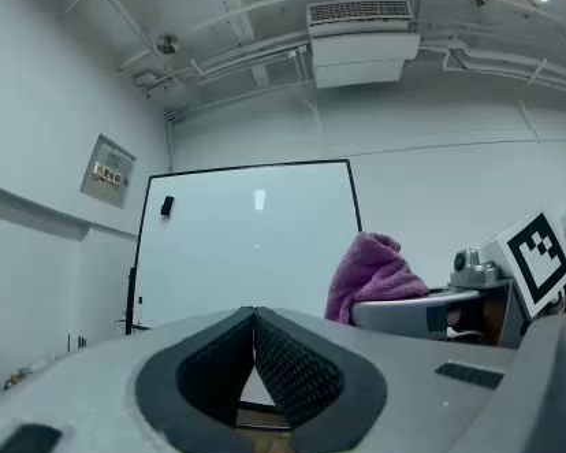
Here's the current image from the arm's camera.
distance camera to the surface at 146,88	1.64 m.
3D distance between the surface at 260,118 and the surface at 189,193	1.37 m.
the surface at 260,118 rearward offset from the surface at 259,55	0.41 m.
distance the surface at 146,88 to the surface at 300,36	1.66 m.
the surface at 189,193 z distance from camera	1.09 m.
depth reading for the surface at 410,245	1.60 m.
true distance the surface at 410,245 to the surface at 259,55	2.15 m.
